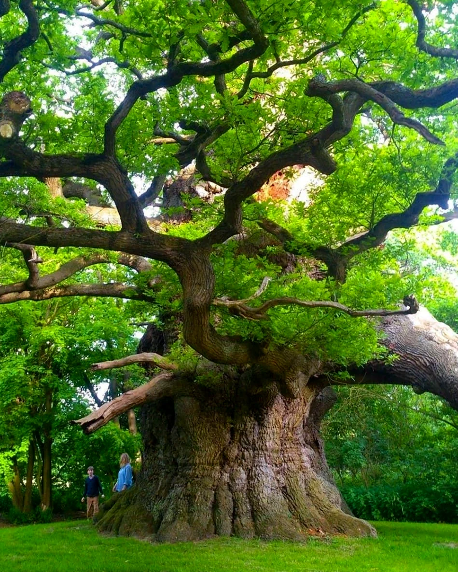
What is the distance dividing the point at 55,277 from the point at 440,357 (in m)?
6.79

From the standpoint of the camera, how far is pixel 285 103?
315 inches

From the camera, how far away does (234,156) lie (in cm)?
822

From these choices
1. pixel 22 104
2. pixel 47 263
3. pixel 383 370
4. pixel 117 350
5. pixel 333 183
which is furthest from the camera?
pixel 117 350

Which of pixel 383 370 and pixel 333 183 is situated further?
pixel 383 370

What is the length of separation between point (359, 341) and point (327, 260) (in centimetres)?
160

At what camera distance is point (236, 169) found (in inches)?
317

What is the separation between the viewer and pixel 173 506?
9321mm

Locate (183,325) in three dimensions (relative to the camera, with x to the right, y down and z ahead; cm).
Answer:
(-61, 53, 744)

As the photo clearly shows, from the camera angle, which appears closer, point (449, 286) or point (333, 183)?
point (333, 183)

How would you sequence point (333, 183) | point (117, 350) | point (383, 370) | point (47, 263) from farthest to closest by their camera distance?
point (117, 350) > point (47, 263) > point (383, 370) > point (333, 183)

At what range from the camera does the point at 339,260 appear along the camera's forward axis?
8.86m

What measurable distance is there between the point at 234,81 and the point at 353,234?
342cm

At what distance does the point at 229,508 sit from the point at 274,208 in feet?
16.3

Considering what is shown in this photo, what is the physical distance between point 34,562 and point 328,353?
5.01m

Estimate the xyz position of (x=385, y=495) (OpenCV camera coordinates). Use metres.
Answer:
(3.99, 5.33, 14.23)

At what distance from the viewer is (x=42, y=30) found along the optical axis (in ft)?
26.5

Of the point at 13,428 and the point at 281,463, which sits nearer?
the point at 281,463

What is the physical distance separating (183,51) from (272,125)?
2.07 metres

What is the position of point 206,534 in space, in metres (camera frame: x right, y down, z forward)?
(-0.36, 3.94, 8.84)

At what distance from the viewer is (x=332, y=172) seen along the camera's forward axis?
7.05 m

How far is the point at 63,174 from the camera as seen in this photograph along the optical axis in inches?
270

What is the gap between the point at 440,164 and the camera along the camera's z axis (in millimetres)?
7763
